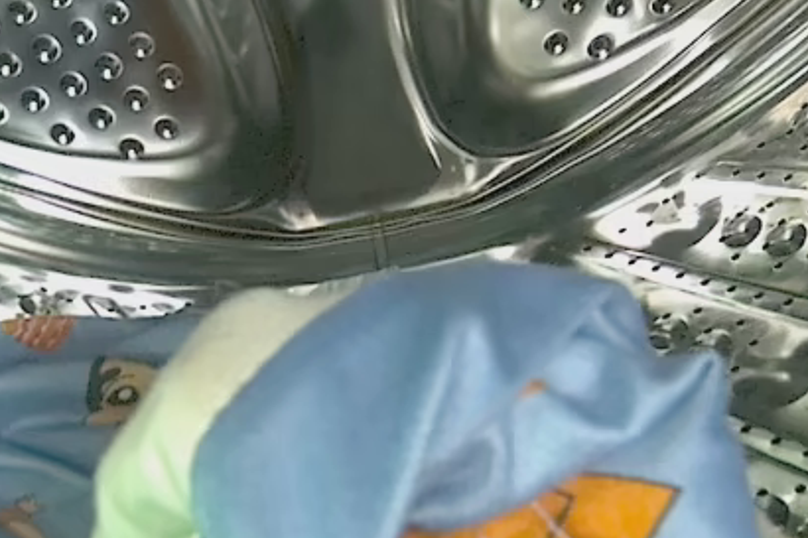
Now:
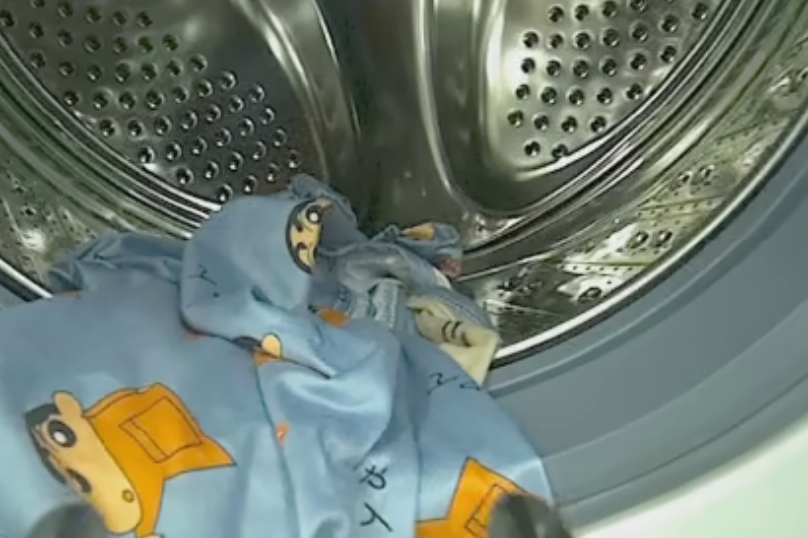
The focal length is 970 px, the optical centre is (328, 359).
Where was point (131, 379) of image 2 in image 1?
out of view
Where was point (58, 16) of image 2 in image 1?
out of view
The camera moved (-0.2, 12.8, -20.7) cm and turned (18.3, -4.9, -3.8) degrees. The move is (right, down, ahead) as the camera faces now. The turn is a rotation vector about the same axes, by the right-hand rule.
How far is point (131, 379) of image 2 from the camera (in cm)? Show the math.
In image 1: out of view, so can't triangulate
Estimated depth ≈ 25.4 cm
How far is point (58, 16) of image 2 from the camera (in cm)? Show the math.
In image 1: out of view, so can't triangulate
Estimated depth ≈ 52.6 cm
